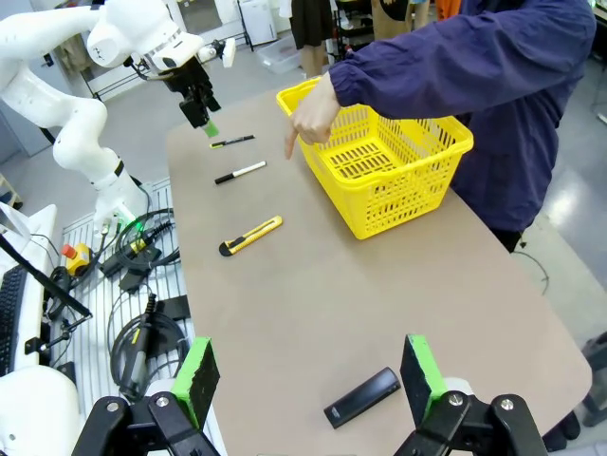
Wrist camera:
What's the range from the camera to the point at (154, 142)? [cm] It's roughly 276.7 cm from the lens.
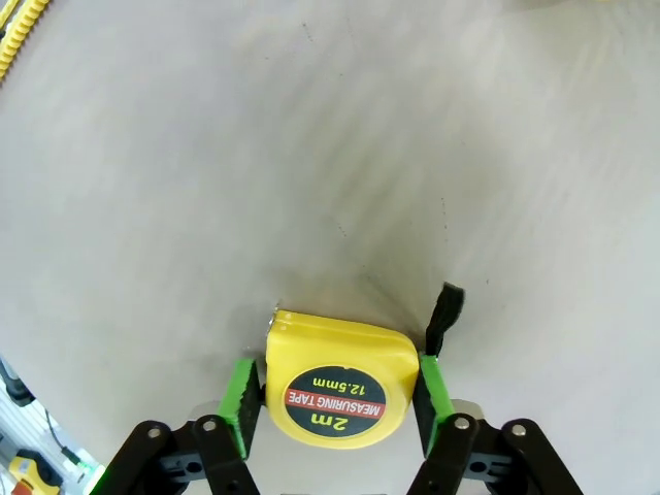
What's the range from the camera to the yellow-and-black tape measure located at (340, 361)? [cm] It's roughly 12.9 cm from the lens.
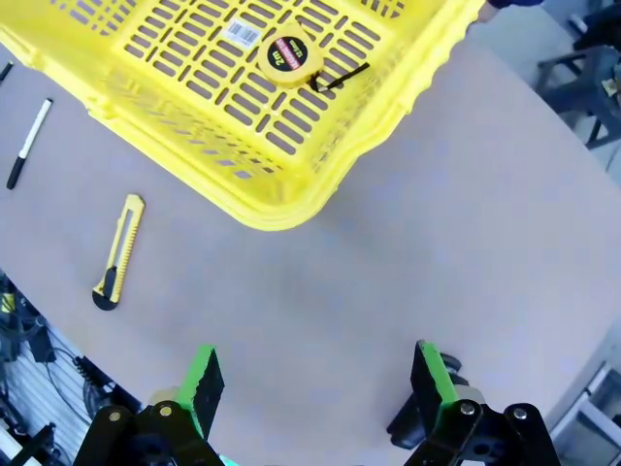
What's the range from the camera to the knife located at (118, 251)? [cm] It's roughly 36.4 cm from the lens.
